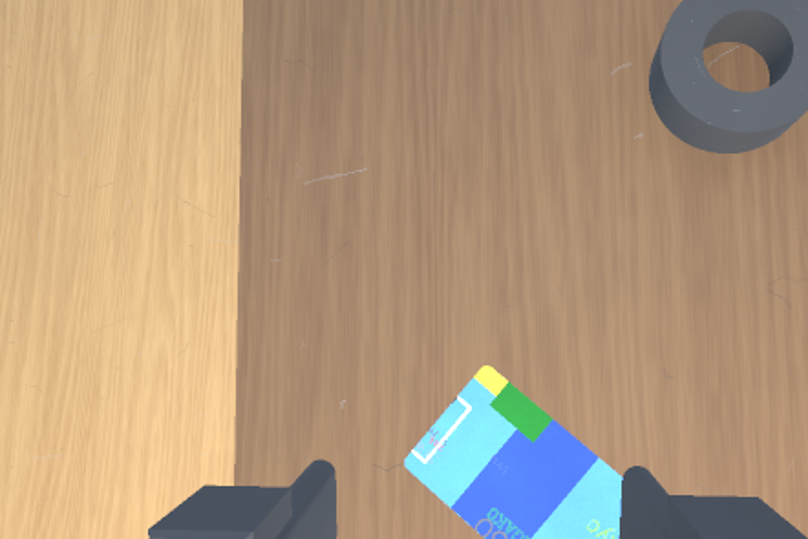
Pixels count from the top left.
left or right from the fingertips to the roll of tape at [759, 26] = right
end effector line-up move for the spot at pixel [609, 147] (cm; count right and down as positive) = [5.4, -11.0]
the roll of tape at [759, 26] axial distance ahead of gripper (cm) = 9.0
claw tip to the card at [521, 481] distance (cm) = 7.9
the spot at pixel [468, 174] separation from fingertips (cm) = 14.2
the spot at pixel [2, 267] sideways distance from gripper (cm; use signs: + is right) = -22.1
